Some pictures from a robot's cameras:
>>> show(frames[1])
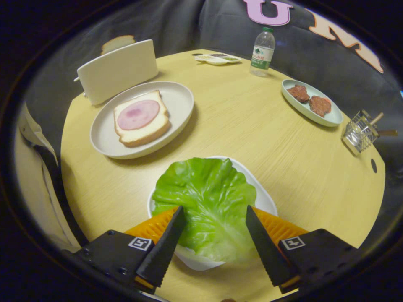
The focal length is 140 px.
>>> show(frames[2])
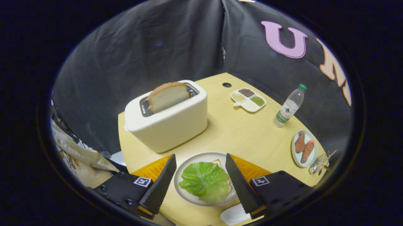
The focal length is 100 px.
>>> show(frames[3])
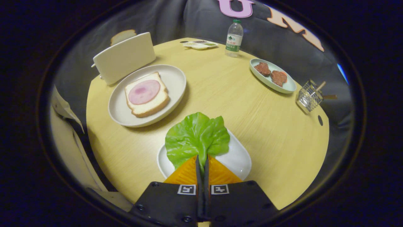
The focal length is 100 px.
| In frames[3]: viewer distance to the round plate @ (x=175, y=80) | 25 cm |
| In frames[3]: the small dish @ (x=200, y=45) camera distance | 41 cm |
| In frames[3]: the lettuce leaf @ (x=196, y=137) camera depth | 15 cm |
